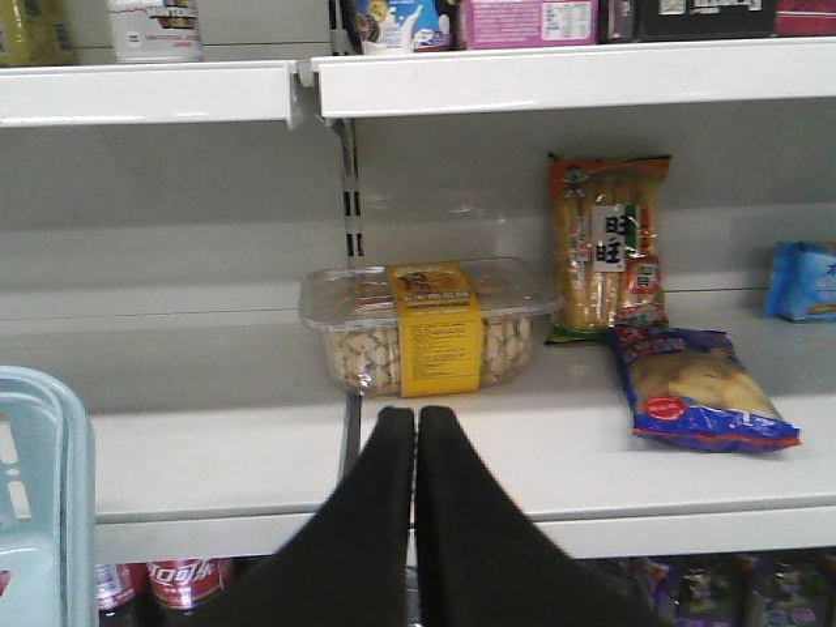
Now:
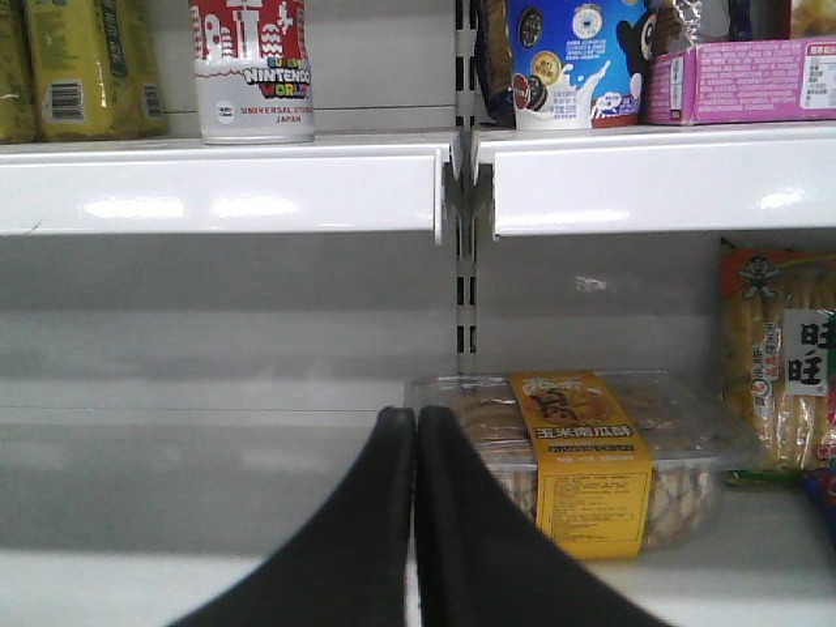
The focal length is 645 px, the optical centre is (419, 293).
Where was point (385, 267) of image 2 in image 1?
[282, 185]
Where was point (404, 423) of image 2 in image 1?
on the gripper
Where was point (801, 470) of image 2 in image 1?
[606, 328]
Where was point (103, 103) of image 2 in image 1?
[21, 38]
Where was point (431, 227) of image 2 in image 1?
[285, 118]
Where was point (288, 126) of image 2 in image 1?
[181, 49]
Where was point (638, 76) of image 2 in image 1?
[444, 17]
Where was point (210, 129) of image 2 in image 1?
[123, 52]
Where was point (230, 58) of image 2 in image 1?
out of view
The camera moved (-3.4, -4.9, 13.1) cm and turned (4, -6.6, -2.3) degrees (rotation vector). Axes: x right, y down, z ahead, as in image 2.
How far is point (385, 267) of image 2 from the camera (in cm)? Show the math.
Match in image 1: (282, 185)
Lens distortion: small
Corrected for the turn = (282, 185) rotated by (-4, 6.6, 2.3) degrees = (362, 229)
Shift in y = 229 - 267 = -38 px
Pixels from centre = 229 - 293 = -64 px
Depth = (focal length · move down - pixels from centre · move ahead) / shift = (645 · (-4.9) - (-64) · 13.1) / (-38) = (-3160.5 - (-838.4)) / (-38) = -2322.1 / (-38) = 61.1 cm
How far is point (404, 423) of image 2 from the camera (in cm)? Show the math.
Match in image 1: it moves with the camera, so can't triangulate
Depth by eye ≈ 10.7 cm
